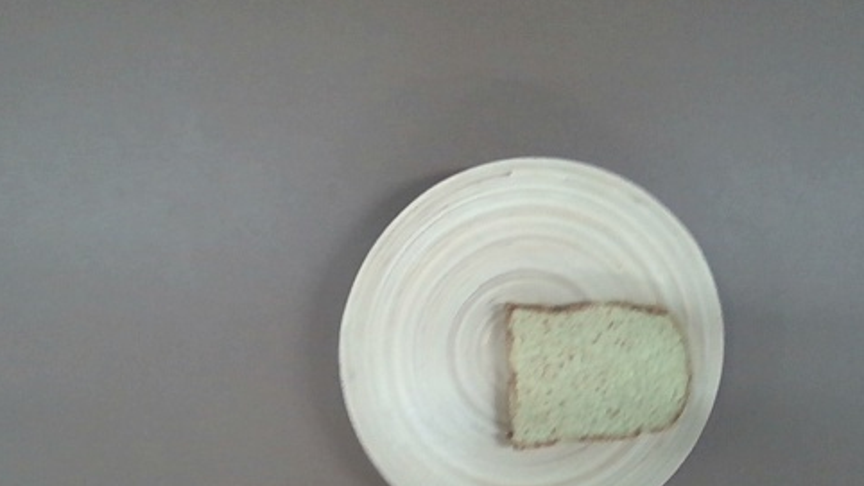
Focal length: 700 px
Q: In a largest-first ranking, would it be wrong to place the plate at (540, 232) ahead of the bread at (601, 368)?
Options: no | yes
A: no
Q: Scanned at equal distance, which of the plate at (540, 232) or the bread at (601, 368) would fill more pixels of a time-of-flight sensor's image?
Options: the bread | the plate
A: the plate
